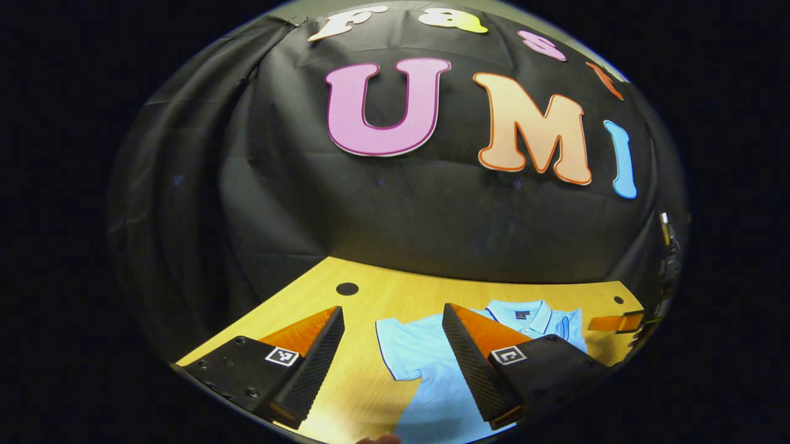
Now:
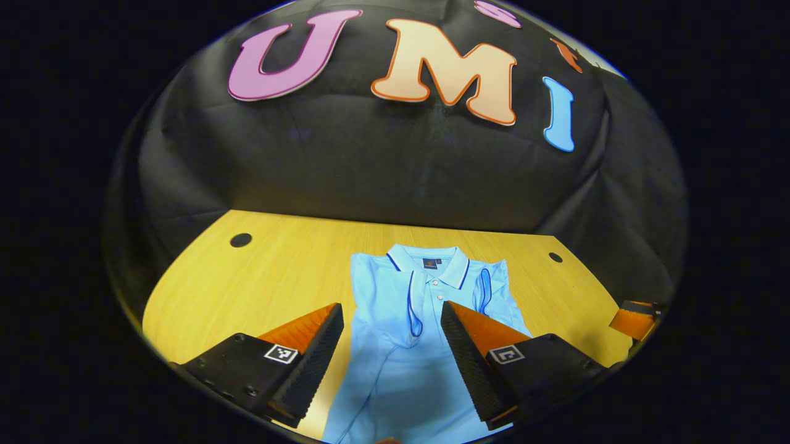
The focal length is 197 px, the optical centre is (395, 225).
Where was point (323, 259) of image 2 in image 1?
[432, 312]
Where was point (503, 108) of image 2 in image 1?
[581, 167]
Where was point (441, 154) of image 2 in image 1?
[535, 217]
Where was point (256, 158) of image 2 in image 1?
[365, 213]
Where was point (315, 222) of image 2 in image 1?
[419, 277]
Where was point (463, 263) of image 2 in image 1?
[547, 313]
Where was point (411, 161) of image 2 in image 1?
[511, 225]
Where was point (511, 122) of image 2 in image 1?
[588, 181]
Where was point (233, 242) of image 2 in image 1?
[339, 289]
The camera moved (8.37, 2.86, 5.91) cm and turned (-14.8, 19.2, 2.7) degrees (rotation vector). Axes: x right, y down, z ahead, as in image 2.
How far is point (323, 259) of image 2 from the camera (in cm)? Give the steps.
Match in image 1: (432, 312)
Lens distortion: too large to triangulate
Depth ≈ 33.1 cm
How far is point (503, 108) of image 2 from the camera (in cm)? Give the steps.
Match in image 1: (581, 167)
Lens distortion: too large to triangulate
Depth ≈ 30.6 cm
